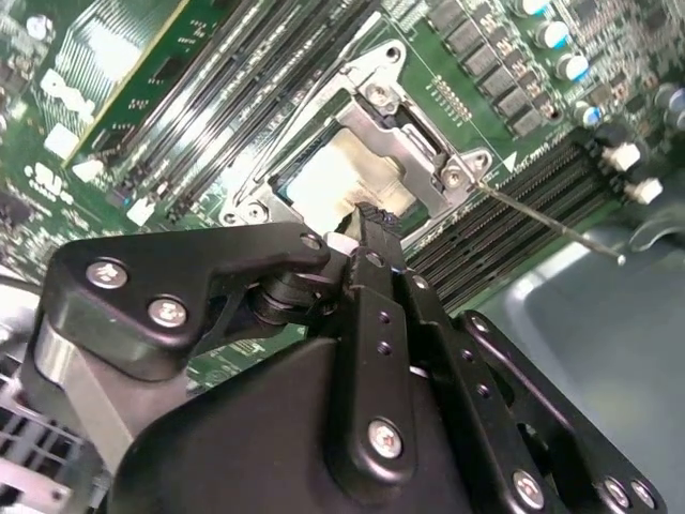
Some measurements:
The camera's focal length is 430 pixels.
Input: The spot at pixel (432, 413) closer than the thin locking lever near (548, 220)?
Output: yes
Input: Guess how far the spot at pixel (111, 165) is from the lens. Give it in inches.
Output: about 6.5 inches
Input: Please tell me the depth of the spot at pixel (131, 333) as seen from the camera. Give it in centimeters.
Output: about 6.3 centimeters
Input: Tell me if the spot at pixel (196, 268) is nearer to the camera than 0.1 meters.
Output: yes
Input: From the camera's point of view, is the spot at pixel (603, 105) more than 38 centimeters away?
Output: no
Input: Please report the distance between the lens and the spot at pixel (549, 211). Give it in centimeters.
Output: about 18.6 centimeters
